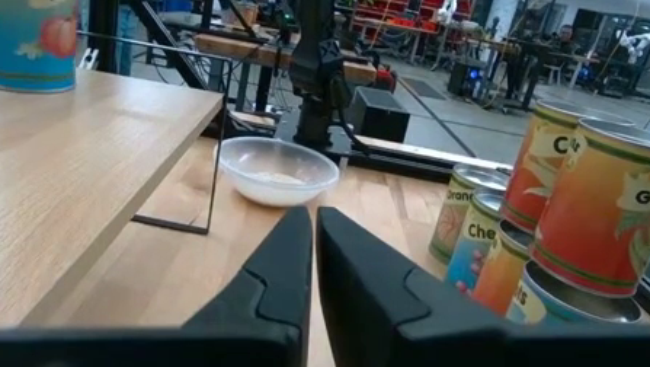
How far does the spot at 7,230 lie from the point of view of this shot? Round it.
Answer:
About 15 cm from the camera.
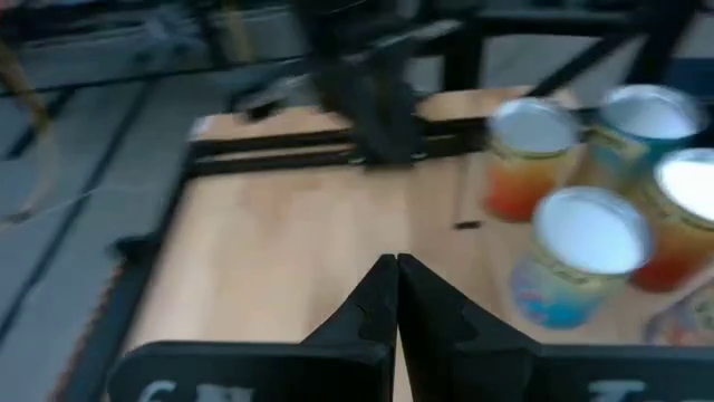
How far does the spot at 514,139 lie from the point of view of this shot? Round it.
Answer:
About 29 cm from the camera.
